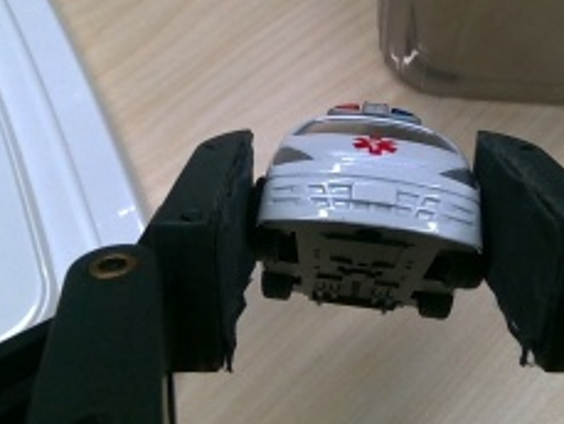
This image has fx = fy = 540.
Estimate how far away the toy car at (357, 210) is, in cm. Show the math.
True span ≈ 3.8 cm
Opposite edges: (259, 210), (479, 210)
Apparent span = 479 - 259 = 220 px
Distance from the camera = focal length * true span / apparent span = 540 * 3.8 / 220 = 9.3 cm
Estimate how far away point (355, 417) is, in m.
0.168
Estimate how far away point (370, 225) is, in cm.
8.5
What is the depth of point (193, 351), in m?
0.077
